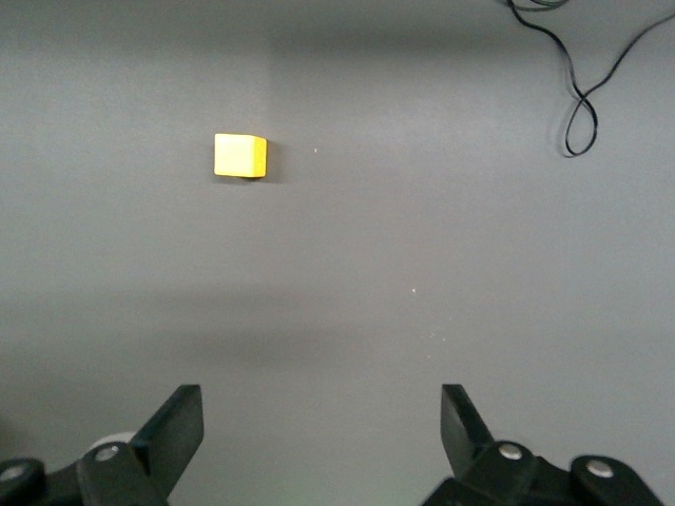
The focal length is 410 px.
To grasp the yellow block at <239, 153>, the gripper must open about 6.4 centimetres.
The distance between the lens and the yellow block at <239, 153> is 49.7 centimetres.
